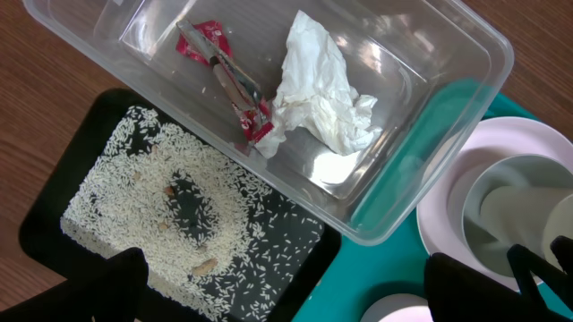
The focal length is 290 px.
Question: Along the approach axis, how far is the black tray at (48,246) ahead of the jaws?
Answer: 16.8 centimeters

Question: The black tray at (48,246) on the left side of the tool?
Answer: yes

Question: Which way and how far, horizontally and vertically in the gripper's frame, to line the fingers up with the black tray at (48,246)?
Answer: 25.9 centimeters to the left, 14.7 centimeters down

